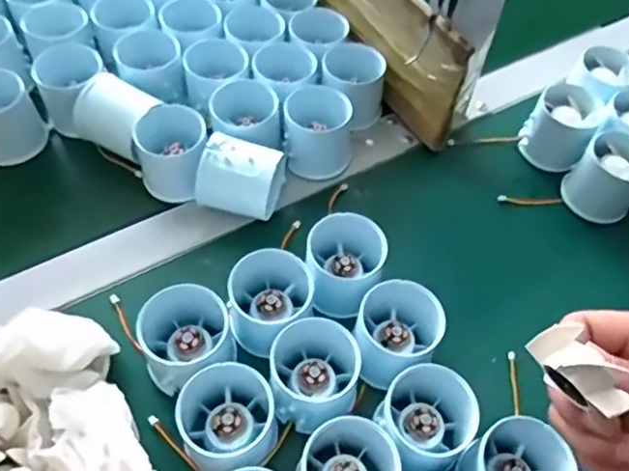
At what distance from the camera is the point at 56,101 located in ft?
1.555

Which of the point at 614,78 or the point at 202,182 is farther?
the point at 614,78

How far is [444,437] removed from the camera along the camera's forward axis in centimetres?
36.3

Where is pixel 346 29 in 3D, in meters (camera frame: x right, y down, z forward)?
(0.028, -0.181, 0.517)

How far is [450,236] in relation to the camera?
1.560 feet

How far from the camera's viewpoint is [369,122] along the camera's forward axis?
0.510 m

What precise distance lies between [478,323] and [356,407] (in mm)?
141

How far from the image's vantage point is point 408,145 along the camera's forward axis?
0.500m

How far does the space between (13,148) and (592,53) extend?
1.637ft

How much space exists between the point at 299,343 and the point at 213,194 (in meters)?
0.124

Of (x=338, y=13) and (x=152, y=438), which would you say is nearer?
(x=152, y=438)

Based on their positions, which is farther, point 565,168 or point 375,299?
point 565,168

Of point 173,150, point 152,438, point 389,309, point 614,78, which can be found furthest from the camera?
point 614,78

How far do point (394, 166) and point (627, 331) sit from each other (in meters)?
0.247

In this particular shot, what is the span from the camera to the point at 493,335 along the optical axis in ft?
1.511

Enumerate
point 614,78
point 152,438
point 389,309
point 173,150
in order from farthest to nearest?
point 614,78 → point 173,150 → point 389,309 → point 152,438

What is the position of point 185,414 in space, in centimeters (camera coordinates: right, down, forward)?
(-7.6, 10.5, 35.1)

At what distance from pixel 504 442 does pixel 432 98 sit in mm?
259

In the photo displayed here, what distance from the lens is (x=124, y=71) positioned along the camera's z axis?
479 millimetres

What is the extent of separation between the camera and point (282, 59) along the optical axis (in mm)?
505

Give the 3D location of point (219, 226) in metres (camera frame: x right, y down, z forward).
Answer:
(-0.074, -0.007, 0.464)

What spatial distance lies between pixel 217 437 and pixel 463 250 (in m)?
0.243

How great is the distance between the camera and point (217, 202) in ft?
1.394
